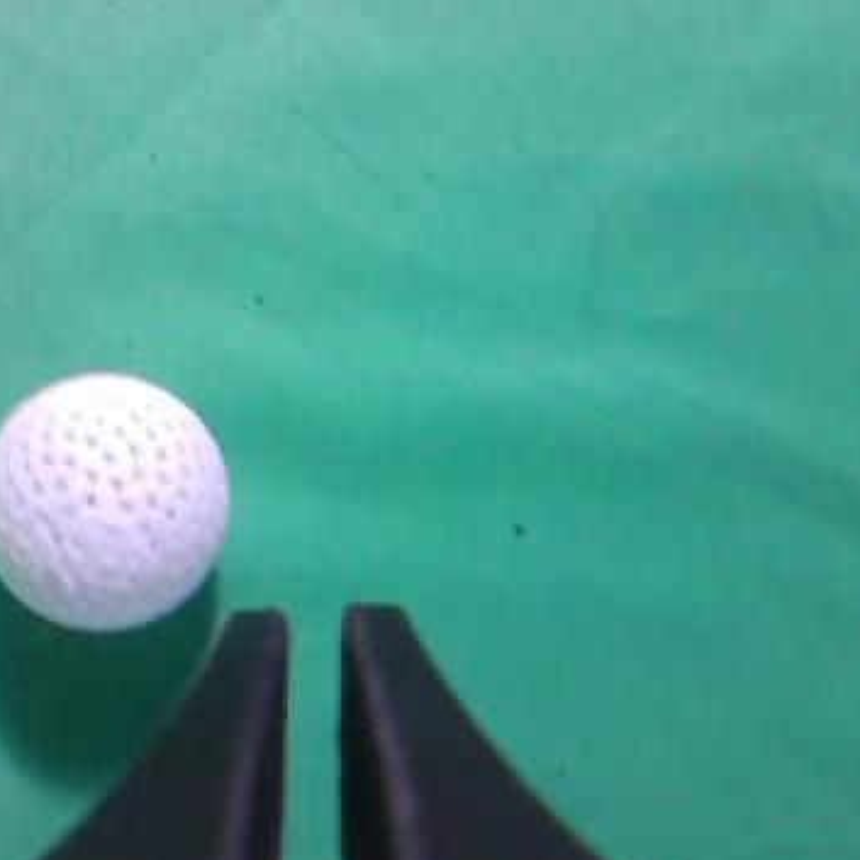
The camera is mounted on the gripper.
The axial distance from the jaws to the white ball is 2 inches.
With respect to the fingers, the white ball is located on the left.
